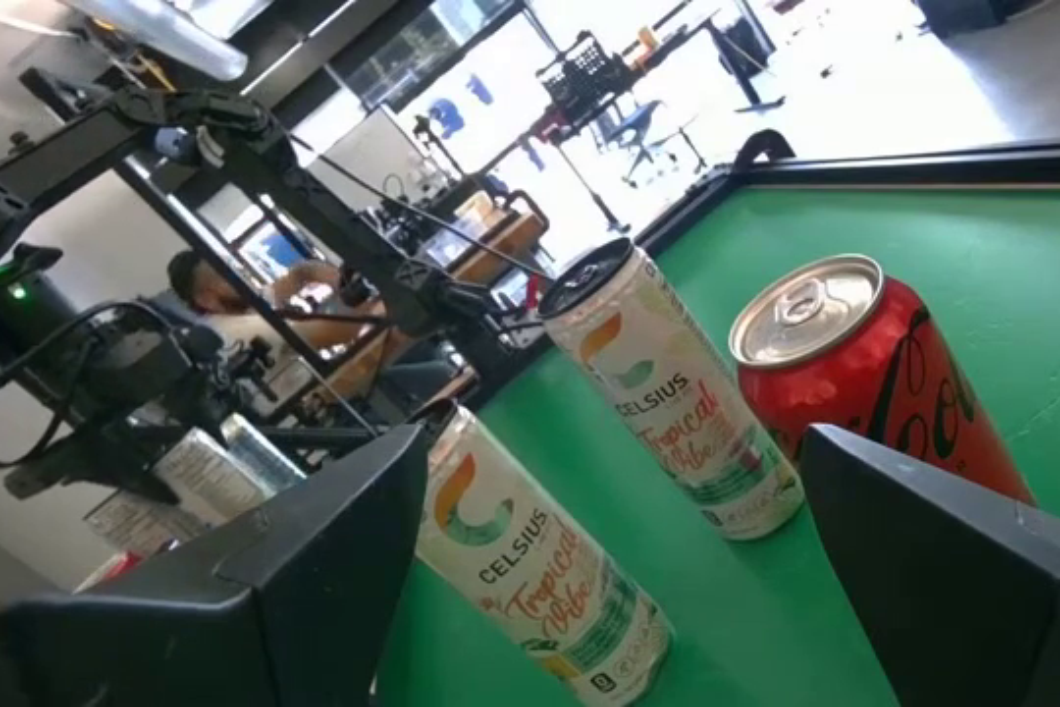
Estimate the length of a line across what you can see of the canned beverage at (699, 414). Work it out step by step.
Physical span ≈ 16.5 cm
Edge pixels: (574, 267), (788, 517)
Span in the image = sqrt((788 - 574)^2 + (517 - 267)^2) = 329 px
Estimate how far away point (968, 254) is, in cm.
39.7
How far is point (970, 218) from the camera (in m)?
0.42
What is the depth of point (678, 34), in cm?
358.1
